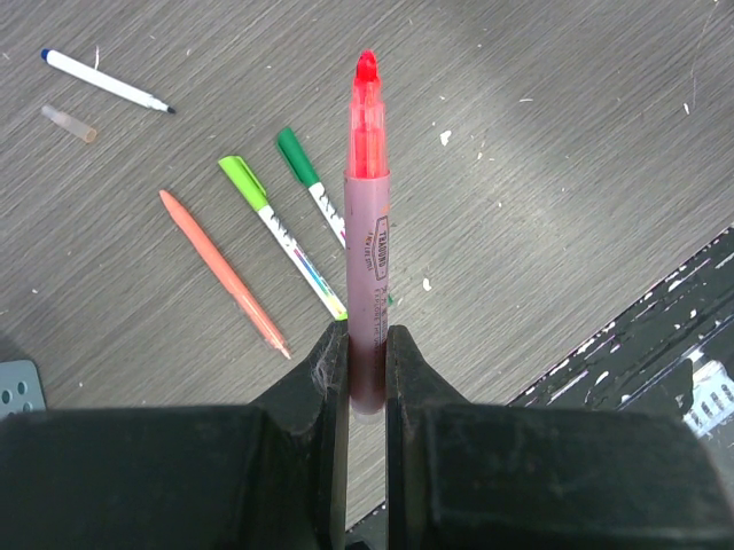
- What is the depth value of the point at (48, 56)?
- Roughly 28.6 centimeters
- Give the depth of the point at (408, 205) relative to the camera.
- Roughly 32.4 centimeters
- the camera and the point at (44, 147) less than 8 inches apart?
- No
